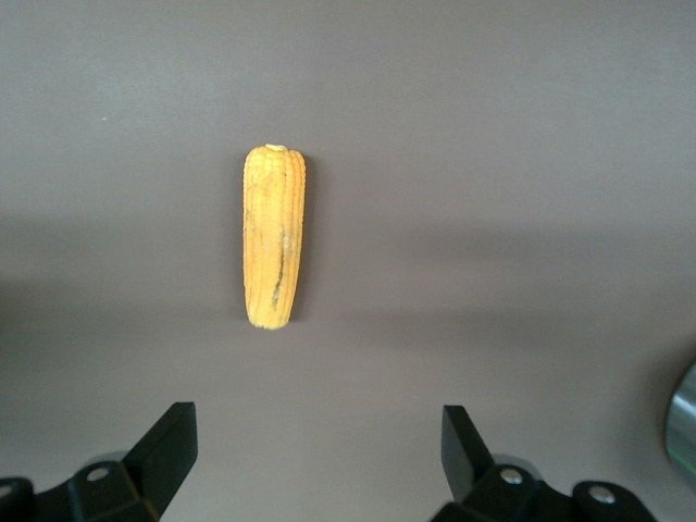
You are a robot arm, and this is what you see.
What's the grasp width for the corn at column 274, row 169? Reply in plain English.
The width across the corn at column 274, row 169 works out to 4.6 cm.
